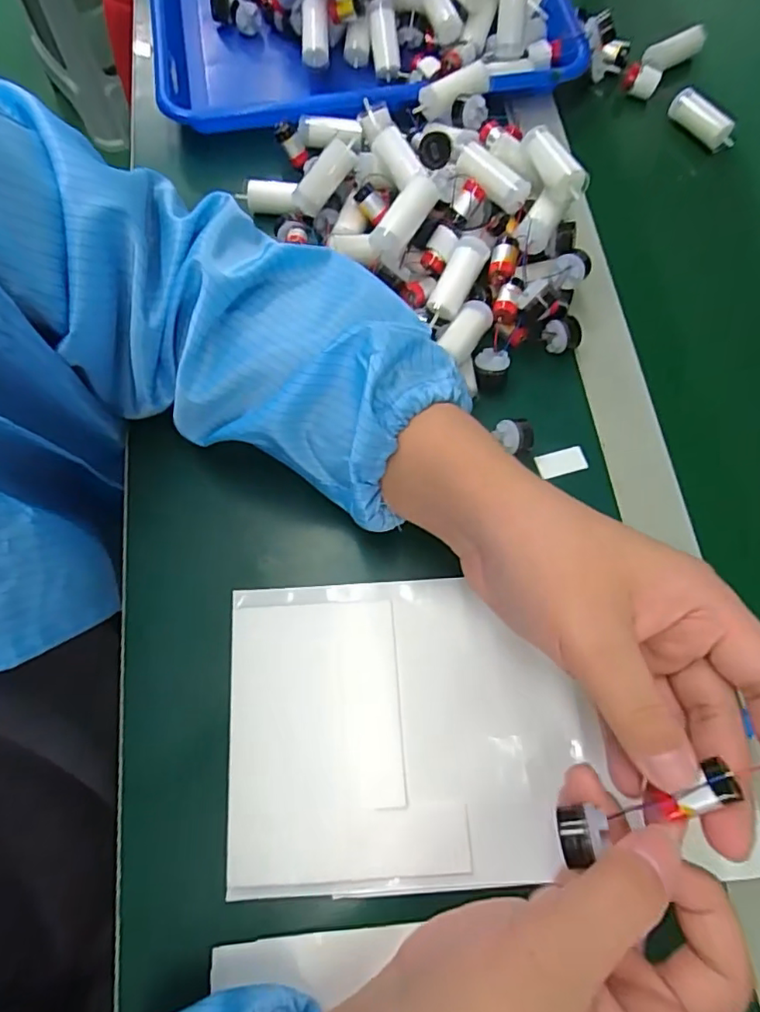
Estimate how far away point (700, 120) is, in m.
0.430
